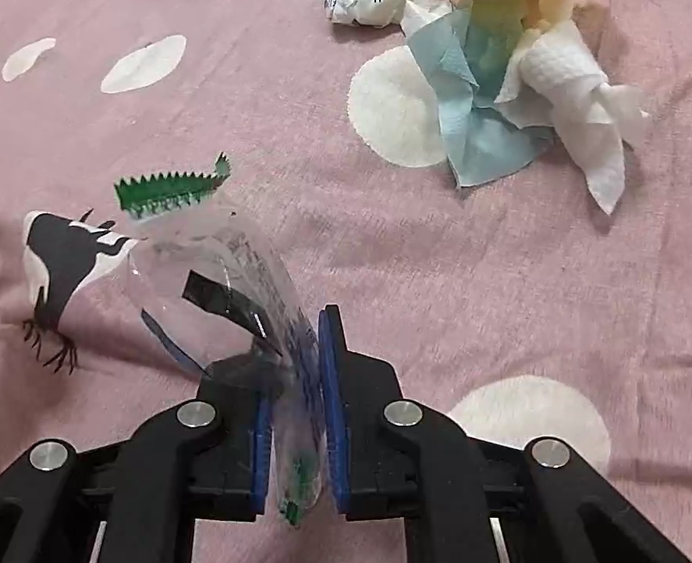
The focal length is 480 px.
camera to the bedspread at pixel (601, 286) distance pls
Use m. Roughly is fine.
0.19 m, roughly.
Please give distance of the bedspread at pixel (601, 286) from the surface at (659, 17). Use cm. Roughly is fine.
I get 16 cm.
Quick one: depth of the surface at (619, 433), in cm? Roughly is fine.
That's 13 cm.
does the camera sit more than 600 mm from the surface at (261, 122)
no
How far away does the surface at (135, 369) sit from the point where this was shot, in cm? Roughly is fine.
17 cm.
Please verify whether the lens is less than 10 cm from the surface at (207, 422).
yes
